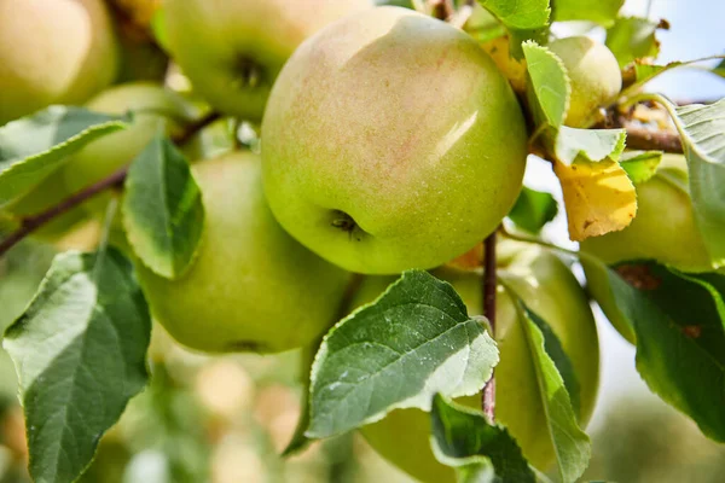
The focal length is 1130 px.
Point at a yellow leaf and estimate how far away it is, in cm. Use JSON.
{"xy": [596, 197], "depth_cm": 34.2}
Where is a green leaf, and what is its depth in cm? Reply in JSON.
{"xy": [398, 355], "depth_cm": 29.8}
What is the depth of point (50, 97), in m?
0.462
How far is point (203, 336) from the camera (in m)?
0.406
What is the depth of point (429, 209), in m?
0.337
